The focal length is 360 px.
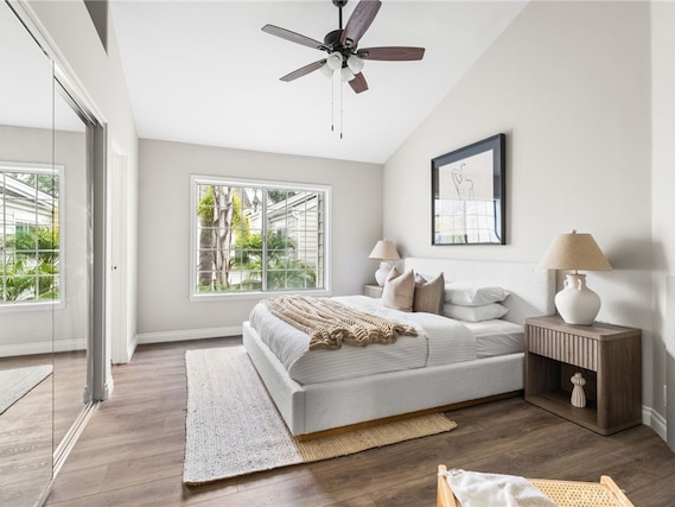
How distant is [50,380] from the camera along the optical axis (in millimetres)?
1896

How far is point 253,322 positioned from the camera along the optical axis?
11.4 ft

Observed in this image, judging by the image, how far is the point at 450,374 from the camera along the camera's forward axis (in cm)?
249

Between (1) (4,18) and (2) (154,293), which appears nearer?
(1) (4,18)

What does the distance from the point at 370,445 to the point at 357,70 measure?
8.22 feet

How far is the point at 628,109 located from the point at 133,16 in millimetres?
3656

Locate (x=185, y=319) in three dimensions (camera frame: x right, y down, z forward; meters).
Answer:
(-1.92, 0.84, 4.53)

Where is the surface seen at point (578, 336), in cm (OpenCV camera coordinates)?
(158, 54, 232)

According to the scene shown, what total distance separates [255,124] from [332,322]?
2790 mm

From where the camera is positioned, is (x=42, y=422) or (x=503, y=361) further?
(x=503, y=361)

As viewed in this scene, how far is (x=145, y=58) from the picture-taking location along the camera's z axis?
10.4 feet

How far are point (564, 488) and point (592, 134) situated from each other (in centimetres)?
241

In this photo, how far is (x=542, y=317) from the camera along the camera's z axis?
2727mm

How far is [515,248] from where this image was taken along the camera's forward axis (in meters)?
3.26

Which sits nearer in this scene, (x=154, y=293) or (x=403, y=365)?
(x=403, y=365)

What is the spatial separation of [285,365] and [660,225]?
2.49 metres

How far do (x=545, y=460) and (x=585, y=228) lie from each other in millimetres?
1661

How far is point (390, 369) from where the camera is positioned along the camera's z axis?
2352 mm

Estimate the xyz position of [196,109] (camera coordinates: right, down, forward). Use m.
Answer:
(-1.55, -1.58, 3.93)

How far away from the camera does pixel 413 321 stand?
8.97ft

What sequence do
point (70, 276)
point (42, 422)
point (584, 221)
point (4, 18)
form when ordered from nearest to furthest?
point (4, 18) < point (42, 422) < point (70, 276) < point (584, 221)

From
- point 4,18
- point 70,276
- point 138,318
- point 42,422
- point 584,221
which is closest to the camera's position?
point 4,18

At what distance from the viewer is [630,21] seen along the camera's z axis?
7.64 ft
